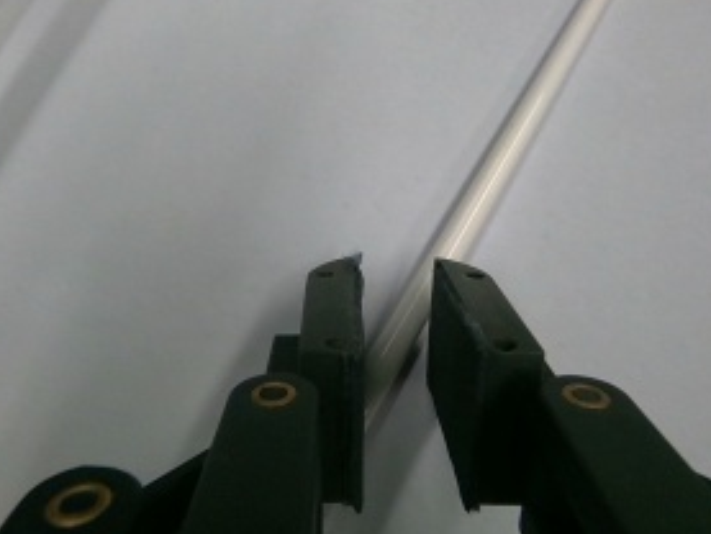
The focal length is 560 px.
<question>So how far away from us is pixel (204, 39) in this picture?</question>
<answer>13.0cm.</answer>
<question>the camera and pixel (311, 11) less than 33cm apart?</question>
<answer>Yes.</answer>
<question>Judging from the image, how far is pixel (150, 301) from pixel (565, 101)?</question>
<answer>10.4cm.</answer>
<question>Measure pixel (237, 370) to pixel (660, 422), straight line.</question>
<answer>8.5cm.</answer>
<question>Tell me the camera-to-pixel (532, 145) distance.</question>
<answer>12.7cm.</answer>
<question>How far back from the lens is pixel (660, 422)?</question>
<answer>11.2cm.</answer>
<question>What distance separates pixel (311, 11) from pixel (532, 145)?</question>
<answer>6.1cm.</answer>
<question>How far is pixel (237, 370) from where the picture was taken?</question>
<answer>11.0cm.</answer>
